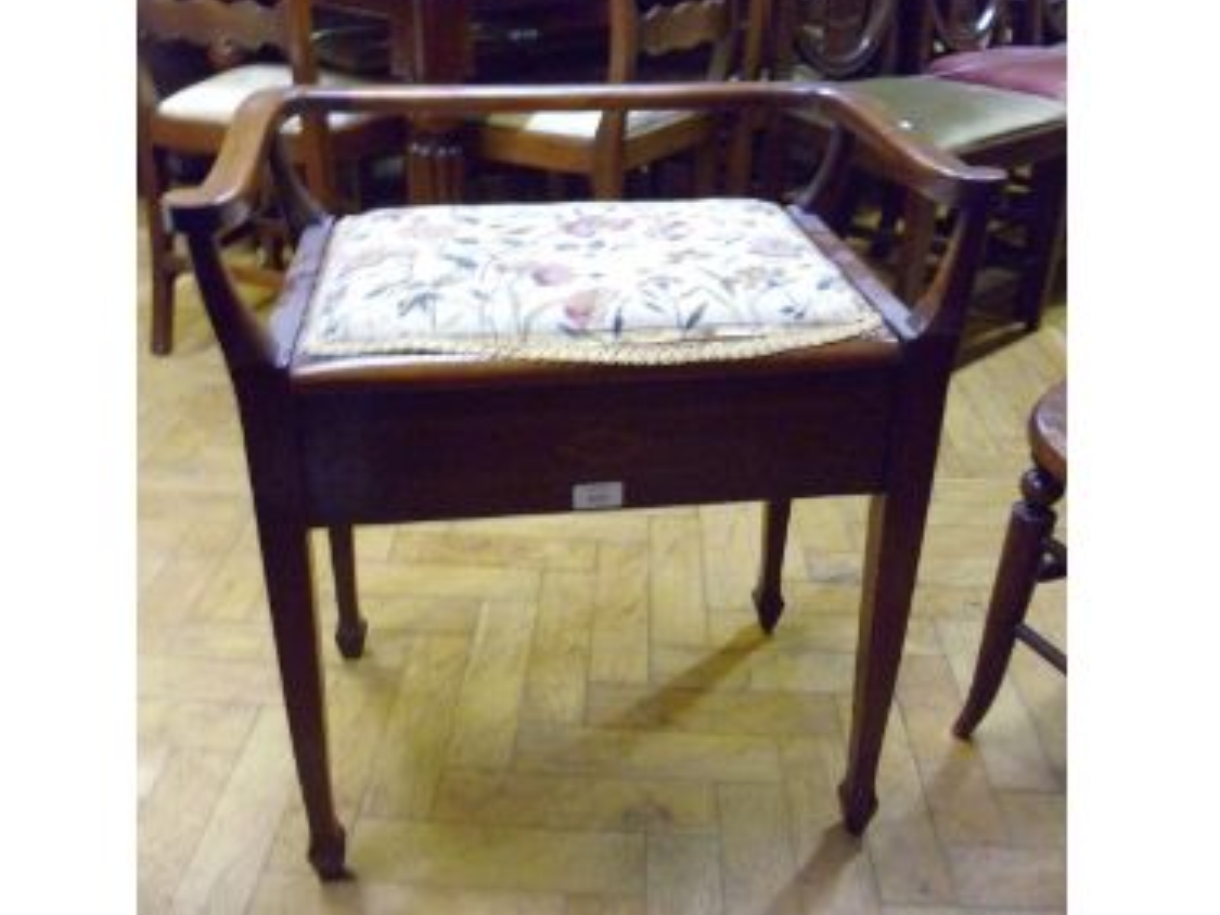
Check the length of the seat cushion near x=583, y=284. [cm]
Approx. 40.0 centimetres

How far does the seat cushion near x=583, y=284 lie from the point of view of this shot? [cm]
Approx. 108.0 centimetres

